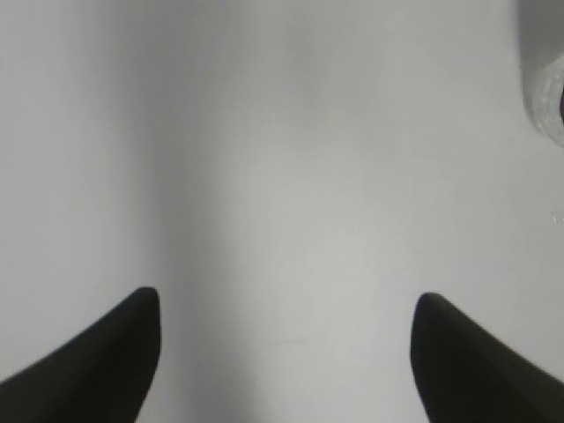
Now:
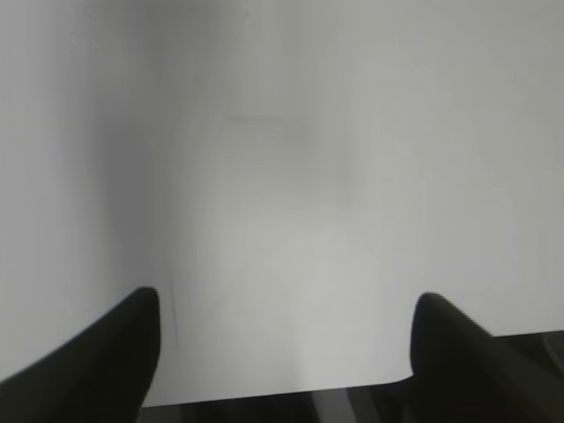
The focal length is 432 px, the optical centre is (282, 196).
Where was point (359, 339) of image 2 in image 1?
out of view
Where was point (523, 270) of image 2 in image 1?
out of view
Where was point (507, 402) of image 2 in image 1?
on the gripper
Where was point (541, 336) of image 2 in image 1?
out of view
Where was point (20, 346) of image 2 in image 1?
out of view
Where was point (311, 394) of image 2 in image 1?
out of view
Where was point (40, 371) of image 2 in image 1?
on the gripper
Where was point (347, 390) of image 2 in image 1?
out of view
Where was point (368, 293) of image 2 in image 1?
out of view
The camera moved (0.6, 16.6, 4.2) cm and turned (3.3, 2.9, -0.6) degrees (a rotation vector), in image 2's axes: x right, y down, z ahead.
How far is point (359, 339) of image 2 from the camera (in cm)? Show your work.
Same point in image 1: out of view, so can't triangulate
Estimated depth ≈ 26.6 cm
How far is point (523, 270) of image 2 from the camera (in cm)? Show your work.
Same point in image 1: out of view, so can't triangulate
Estimated depth ≈ 26.6 cm
